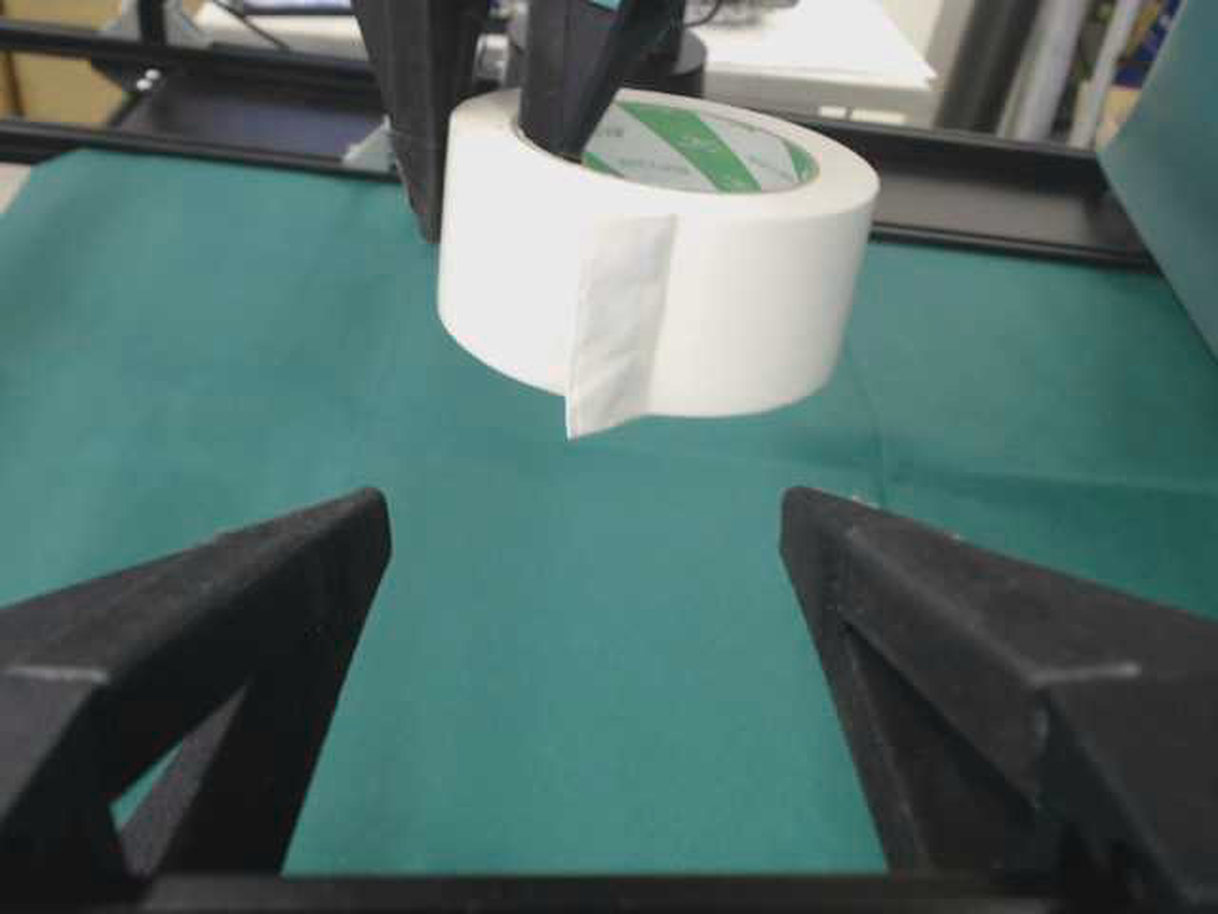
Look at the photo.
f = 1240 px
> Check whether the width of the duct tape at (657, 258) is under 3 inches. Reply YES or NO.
NO
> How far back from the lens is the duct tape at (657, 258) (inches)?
10.7 inches
